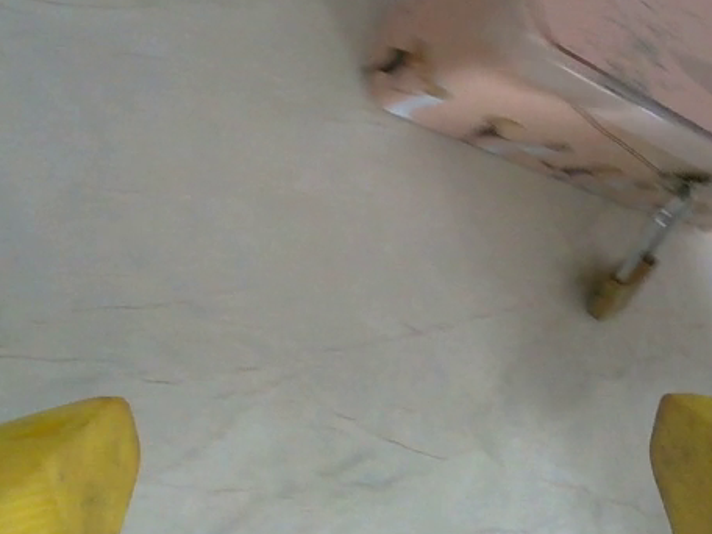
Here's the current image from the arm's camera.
Q: Taking min over x of the image's centre point and the pink tin box at pixel 631,25, which would be picked, the object or the centre?
A: The centre.
Q: If the tiny brass-gold padlock at pixel 615,286 were moved across to the opposite side of the gripper, which way would it go in the image, left or right?
A: Left.
Q: Does the part of the pink tin box at pixel 631,25 fall inside the left half of the frame?
A: No.
Q: Poking the tiny brass-gold padlock at pixel 615,286 so it moves toward the image's vertical centre line: left or right side?
A: Right.
